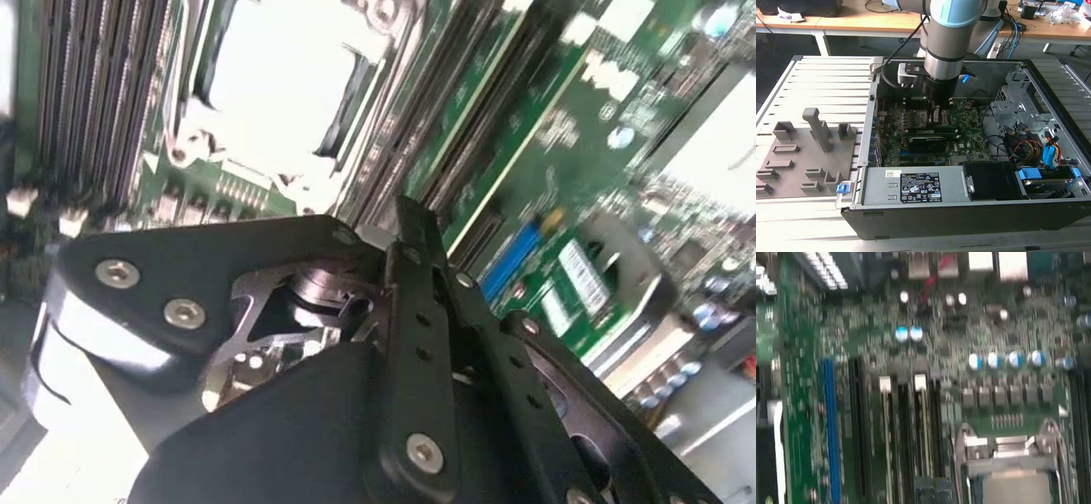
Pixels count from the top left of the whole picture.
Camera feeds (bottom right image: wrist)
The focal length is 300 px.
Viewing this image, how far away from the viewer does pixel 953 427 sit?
0.20 metres

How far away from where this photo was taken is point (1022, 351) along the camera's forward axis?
0.20 metres

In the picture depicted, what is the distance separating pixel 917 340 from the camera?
0.20 metres

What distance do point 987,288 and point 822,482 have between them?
0.16 meters

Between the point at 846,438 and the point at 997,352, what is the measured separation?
0.11 metres

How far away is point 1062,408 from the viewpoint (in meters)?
0.20

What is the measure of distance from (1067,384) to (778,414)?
17.7 cm

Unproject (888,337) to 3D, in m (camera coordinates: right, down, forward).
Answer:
(-0.023, -0.027, 0.198)

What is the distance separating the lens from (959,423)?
199 mm

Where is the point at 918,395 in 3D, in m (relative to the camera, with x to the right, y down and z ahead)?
(-0.004, 0.011, 0.193)

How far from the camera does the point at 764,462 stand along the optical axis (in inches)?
4.90

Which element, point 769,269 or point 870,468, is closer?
point 769,269

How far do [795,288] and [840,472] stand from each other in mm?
116

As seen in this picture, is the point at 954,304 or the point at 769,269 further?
the point at 954,304

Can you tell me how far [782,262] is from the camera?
0.426 ft

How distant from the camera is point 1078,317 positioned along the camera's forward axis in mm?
207

